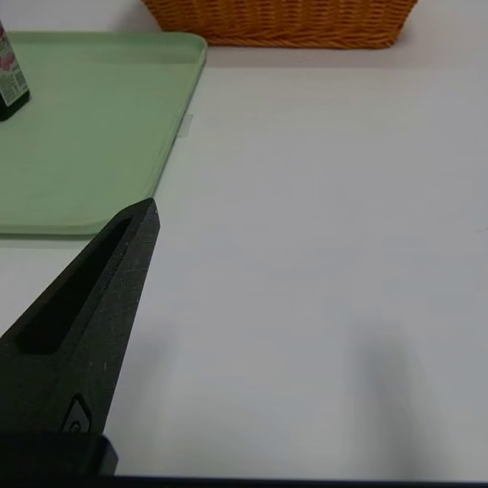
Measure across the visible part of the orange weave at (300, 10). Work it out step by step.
Real size ≈ 23.7 cm
Edge pixels: (149, 10), (410, 10)
Size in the image = 410 − 149 = 261 px
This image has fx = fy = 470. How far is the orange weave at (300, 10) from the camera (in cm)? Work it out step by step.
Distance = focal length × real size ÷ size in the image = 470 × 23.7 ÷ 261 = 42.7 cm
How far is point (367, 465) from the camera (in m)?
0.173
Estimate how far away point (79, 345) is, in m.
0.074
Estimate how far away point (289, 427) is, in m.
0.184
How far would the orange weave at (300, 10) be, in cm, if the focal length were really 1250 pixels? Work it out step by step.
Distance = focal length × real size ÷ size in the image = 1250 × 23.7 ÷ 261 = 113.5 cm
